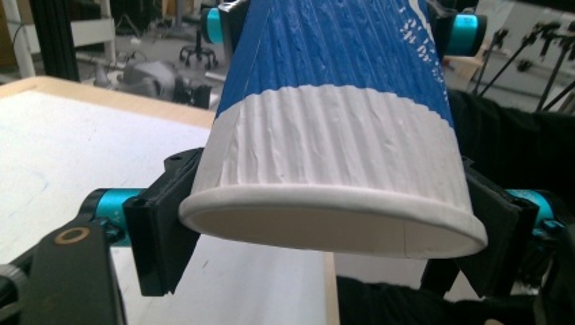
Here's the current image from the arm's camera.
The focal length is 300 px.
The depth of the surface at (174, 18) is 3836 mm.
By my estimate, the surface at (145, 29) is 3420 mm from the camera.
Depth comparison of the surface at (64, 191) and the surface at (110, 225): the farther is the surface at (64, 191).
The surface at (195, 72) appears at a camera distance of 2778 mm.
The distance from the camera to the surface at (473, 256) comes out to 79 mm.
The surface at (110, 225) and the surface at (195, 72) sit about 2959 mm from each other.
